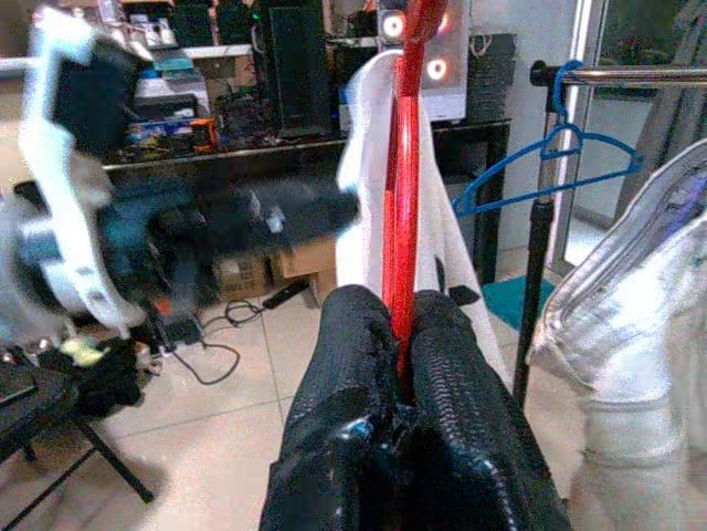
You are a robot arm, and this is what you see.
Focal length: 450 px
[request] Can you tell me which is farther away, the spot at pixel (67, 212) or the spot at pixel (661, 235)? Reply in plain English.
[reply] I think the spot at pixel (661, 235).
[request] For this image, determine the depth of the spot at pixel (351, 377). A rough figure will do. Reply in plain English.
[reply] Roughly 6 cm from the viewpoint.
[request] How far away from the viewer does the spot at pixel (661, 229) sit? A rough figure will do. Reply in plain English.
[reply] Estimated at 43 cm.
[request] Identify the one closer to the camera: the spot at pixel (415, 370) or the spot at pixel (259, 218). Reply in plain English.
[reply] The spot at pixel (415, 370) is in front.
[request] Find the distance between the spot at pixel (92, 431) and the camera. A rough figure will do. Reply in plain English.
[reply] I'd estimate 102 cm.
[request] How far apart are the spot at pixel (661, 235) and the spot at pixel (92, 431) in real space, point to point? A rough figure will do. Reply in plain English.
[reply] Straight line: 114 cm.
